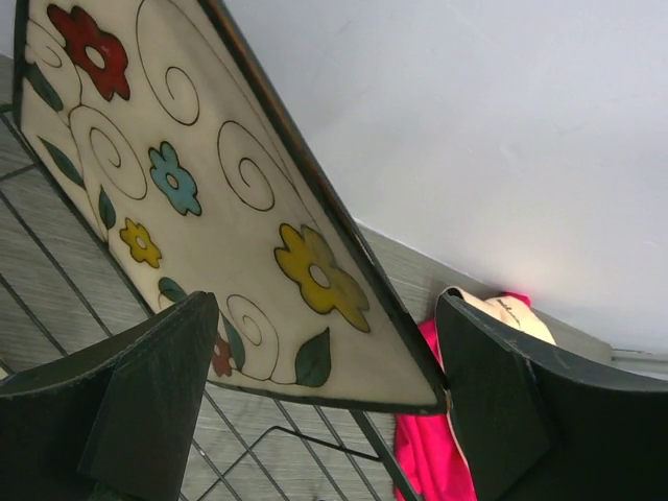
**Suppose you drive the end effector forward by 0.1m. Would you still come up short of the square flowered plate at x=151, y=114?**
No

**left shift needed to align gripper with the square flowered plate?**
Yes

